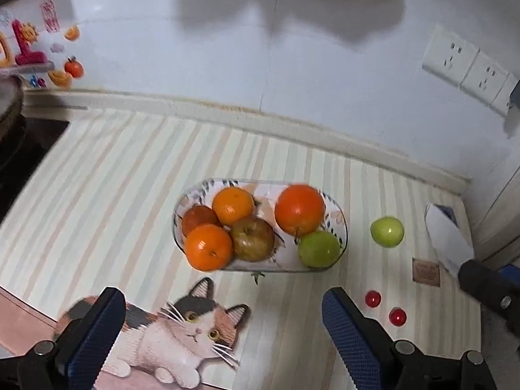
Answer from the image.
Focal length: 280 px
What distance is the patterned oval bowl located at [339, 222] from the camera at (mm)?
The camera is 427 mm from the patterned oval bowl located at [339, 222].

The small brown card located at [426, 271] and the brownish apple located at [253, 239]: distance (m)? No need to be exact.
It comes to 0.35 m.

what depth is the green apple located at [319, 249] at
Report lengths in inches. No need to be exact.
It's roughly 14 in from the lens.

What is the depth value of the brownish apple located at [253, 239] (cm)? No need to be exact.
Approximately 36 cm.

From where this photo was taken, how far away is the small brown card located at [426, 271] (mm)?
Roughly 406 mm from the viewpoint.

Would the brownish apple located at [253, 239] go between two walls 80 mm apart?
yes

